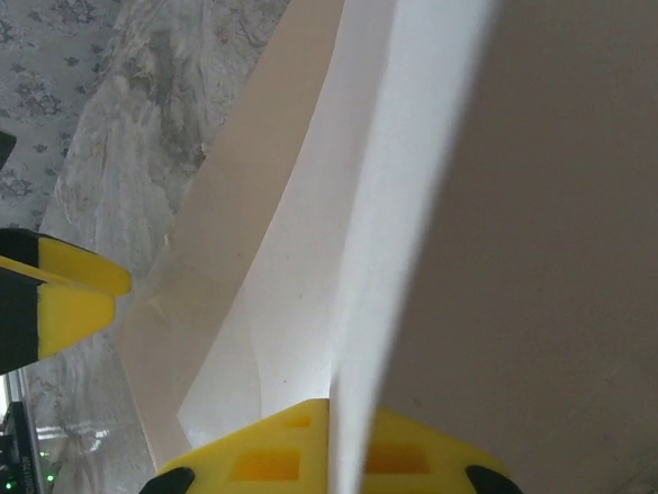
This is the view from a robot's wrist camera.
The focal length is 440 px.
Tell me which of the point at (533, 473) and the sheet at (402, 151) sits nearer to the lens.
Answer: The point at (533, 473)
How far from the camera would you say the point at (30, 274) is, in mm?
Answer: 196 millimeters
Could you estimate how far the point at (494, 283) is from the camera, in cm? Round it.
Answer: 14 centimeters
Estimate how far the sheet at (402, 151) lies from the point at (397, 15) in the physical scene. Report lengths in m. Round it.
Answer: 0.06 meters
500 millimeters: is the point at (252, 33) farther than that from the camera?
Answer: No
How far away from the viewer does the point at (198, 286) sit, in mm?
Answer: 265 millimeters
